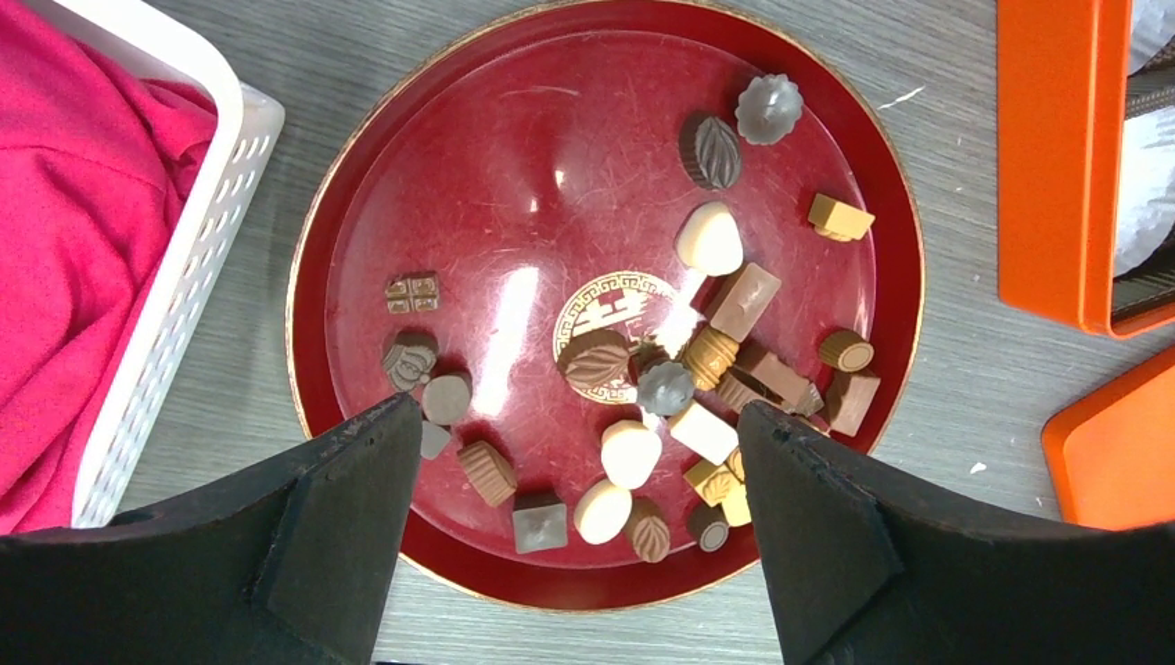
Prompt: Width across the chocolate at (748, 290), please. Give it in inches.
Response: 1.0

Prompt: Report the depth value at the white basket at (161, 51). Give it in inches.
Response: 6.3

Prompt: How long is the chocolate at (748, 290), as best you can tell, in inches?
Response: 1.4

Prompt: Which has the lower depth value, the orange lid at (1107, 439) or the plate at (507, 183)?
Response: plate

